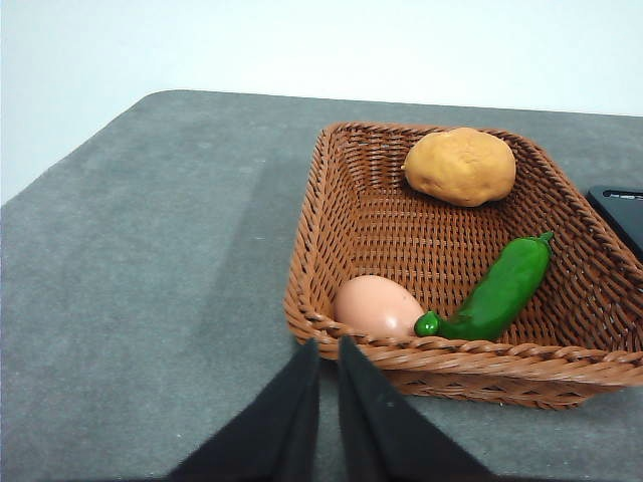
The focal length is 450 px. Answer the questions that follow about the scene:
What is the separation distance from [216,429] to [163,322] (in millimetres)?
89

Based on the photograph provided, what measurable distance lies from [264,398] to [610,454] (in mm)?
221

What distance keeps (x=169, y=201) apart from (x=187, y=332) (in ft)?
0.580

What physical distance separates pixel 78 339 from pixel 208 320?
2.99 inches

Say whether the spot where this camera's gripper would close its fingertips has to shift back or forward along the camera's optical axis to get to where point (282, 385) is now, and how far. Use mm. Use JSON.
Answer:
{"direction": "back", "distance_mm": 28}

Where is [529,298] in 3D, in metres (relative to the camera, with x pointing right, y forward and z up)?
(0.126, 0.287, -0.036)

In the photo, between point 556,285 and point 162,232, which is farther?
point 162,232

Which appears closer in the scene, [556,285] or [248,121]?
[556,285]

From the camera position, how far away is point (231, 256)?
35.6 centimetres

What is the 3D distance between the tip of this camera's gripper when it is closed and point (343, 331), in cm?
8.2

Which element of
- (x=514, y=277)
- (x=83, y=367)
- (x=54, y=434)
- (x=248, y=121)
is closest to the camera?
(x=54, y=434)

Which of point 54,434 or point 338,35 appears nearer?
point 54,434

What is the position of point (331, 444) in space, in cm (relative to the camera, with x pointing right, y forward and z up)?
(0.1, 22.8, -10.1)

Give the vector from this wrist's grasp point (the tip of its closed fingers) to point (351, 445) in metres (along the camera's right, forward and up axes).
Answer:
(0.004, -0.020, -0.016)

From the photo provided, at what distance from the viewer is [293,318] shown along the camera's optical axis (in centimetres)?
21.2

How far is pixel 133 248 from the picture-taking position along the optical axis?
0.359m

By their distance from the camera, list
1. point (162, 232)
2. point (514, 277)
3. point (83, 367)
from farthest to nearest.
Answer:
point (162, 232)
point (514, 277)
point (83, 367)

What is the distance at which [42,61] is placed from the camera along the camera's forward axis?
674 millimetres

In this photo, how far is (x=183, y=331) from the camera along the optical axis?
0.286 m

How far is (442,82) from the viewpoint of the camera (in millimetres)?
703

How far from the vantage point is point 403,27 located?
0.662 metres

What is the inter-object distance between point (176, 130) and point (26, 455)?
0.437 metres

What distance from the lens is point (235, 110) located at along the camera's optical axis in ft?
2.123

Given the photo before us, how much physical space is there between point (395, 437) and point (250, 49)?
69.7 cm

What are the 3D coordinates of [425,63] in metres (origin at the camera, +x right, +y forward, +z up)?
(0.145, 0.689, 0.268)

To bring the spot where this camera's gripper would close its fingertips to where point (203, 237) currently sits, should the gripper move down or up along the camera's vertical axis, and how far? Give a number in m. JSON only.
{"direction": "up", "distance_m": 0.033}

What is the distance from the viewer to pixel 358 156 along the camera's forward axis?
1.431 ft
